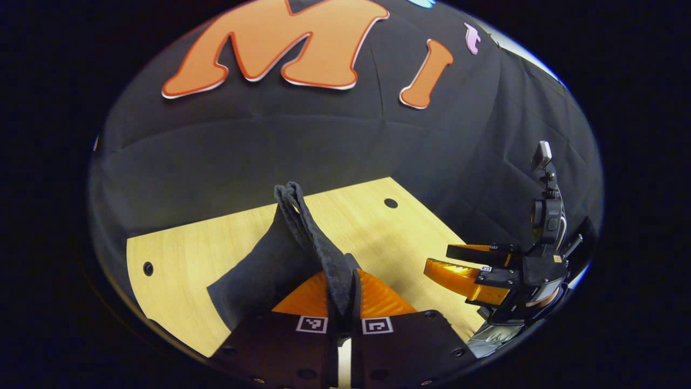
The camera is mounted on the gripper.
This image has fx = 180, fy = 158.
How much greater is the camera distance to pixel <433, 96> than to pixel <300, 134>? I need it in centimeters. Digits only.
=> 7.9
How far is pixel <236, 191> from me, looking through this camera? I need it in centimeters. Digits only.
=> 35.8
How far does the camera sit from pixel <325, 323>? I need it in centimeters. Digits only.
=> 6.0
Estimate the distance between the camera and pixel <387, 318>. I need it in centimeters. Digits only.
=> 6.3
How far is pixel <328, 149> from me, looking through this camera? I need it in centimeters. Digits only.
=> 41.5
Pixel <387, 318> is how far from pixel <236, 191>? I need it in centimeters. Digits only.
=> 41.8
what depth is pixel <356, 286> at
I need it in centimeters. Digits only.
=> 10.6
